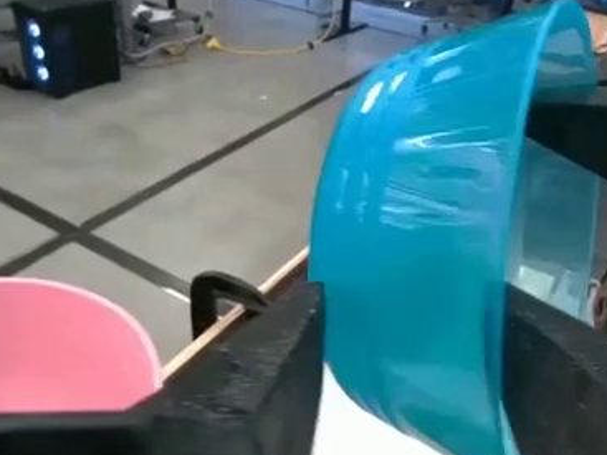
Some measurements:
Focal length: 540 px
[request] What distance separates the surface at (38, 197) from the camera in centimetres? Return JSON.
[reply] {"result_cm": 243}
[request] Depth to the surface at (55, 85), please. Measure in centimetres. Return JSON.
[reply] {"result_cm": 329}
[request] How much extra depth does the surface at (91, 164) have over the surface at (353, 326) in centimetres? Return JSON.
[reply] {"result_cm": 258}
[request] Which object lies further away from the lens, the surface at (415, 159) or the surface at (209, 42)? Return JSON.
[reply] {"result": "surface at (209, 42)"}
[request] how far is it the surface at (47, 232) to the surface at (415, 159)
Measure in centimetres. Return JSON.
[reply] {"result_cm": 236}
